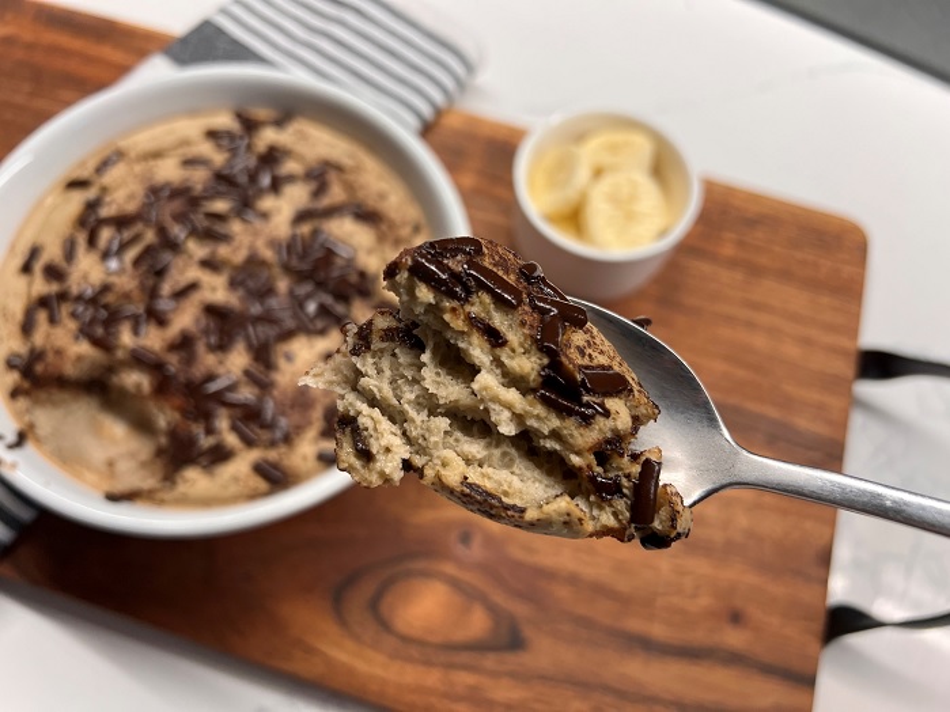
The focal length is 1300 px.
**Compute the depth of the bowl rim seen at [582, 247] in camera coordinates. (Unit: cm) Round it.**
48 centimetres

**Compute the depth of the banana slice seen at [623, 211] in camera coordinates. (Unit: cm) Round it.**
49 centimetres

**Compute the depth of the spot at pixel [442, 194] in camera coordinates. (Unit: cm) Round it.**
47 centimetres

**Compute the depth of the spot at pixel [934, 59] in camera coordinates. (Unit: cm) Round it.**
61 centimetres

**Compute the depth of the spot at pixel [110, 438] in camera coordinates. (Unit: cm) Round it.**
46 centimetres

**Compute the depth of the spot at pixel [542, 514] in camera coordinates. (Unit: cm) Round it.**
33 centimetres

